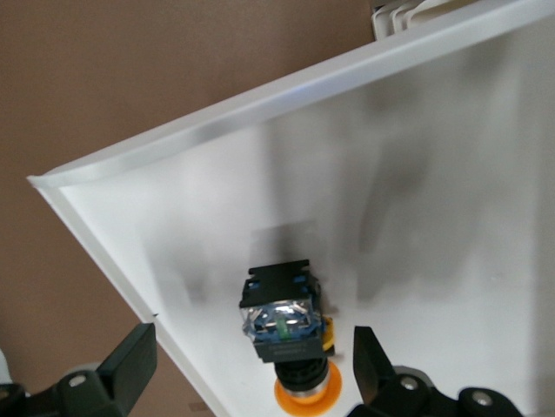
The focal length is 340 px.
### Camera distance of point (445, 77)? (in millimeters) Tell me briefly.
It's about 127 mm away.

### What's the depth to point (190, 153)? (in millimeters) Tell me briefly.
Maybe 150 mm.

### Checking: how far is point (216, 193) from my camera right now? (in millimeters) Tell me briefly.
I'd say 159 mm.

### Distance of point (421, 302) from the lens? (in millimeters) Tell me briefly.
About 183 mm from the camera.

### Estimate the real-world distance between point (421, 302) and point (229, 65). (in millimeters) Tell me briefly.
Estimated: 265 mm.

